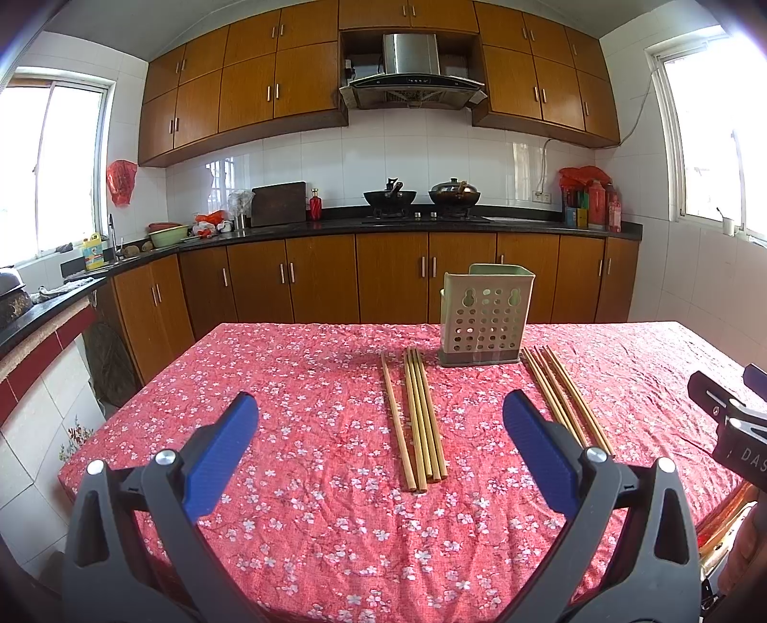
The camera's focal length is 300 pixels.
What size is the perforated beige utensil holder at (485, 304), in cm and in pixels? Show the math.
Physical size ≈ 15.7 cm
Edge pixels: (485, 364), (489, 264)
Size in the image = √((489 - 485)² + (364 - 264)²) = 100 px
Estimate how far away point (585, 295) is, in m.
1.579
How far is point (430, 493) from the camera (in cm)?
22.7
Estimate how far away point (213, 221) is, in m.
1.909
